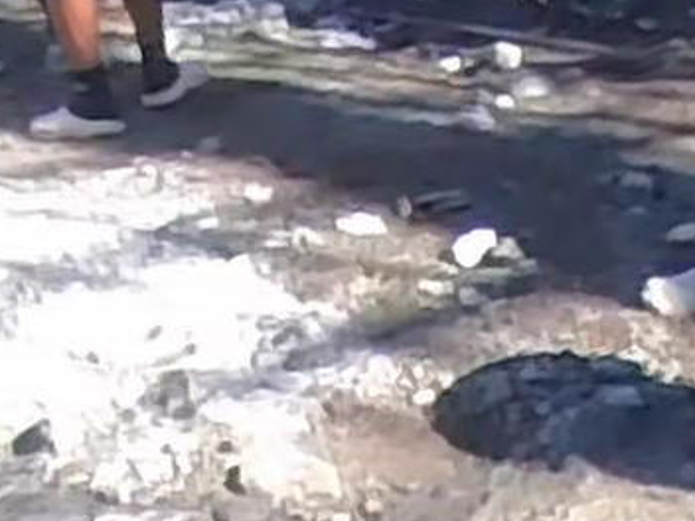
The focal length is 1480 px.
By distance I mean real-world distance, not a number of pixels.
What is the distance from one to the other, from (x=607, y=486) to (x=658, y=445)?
119mm

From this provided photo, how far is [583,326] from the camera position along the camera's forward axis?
241.5 centimetres

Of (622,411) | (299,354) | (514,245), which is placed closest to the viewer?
(622,411)

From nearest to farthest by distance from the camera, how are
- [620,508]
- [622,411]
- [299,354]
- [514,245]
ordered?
[620,508]
[622,411]
[299,354]
[514,245]

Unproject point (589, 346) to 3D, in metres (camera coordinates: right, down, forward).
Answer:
(0.386, 0.137, 2.341)

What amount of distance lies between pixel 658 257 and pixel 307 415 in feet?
3.06

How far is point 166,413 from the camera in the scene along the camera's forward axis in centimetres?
218.5

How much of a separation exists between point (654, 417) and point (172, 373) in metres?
0.76

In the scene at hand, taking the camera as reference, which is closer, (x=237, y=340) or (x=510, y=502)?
(x=510, y=502)

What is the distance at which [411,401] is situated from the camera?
7.239 feet

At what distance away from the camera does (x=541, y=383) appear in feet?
7.20

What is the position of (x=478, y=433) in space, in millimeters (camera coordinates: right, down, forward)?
(185, 244, 2081)

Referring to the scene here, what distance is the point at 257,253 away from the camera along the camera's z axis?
289.6cm

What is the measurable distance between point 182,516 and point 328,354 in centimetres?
60.0

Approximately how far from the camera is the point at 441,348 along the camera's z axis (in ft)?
7.82

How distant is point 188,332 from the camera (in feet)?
8.14

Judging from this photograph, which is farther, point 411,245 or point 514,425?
point 411,245

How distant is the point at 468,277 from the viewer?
2.65 meters

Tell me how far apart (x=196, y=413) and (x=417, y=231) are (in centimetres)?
88.7

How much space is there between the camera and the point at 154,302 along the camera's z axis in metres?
2.61

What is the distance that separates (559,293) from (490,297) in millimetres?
122

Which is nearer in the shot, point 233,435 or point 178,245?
point 233,435

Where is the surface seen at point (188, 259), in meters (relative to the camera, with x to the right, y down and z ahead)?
(-0.300, -0.001, 2.839)
